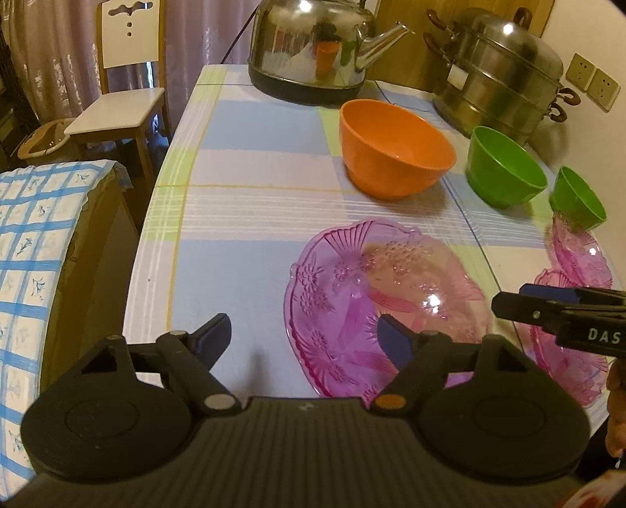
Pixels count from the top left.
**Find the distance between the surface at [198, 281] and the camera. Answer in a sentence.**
The surface at [198, 281] appears at a camera distance of 240 millimeters.

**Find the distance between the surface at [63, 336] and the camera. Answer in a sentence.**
The surface at [63, 336] appears at a camera distance of 479 millimeters.

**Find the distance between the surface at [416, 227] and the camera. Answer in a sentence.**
The surface at [416, 227] appears at a camera distance of 331 millimeters.

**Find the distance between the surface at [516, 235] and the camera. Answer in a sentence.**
The surface at [516, 235] appears at a camera distance of 361 millimeters.

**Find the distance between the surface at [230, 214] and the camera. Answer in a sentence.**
The surface at [230, 214] appears at a camera distance of 292 millimeters.

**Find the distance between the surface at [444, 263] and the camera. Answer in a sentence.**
The surface at [444, 263] appears at a camera distance of 257 millimeters.

